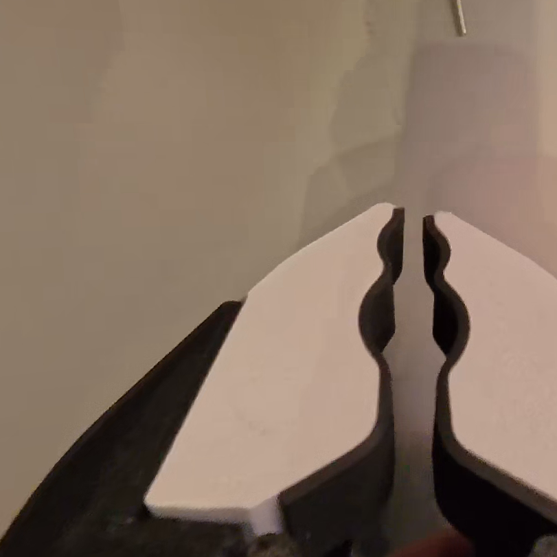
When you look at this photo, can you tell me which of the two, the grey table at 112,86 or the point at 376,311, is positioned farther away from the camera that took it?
the grey table at 112,86
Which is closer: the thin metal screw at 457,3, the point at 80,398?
the point at 80,398
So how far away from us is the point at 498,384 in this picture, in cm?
7.6 centimeters
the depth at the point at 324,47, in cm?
20.4 centimeters
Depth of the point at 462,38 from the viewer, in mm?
199 millimeters
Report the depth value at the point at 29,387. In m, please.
0.174 meters
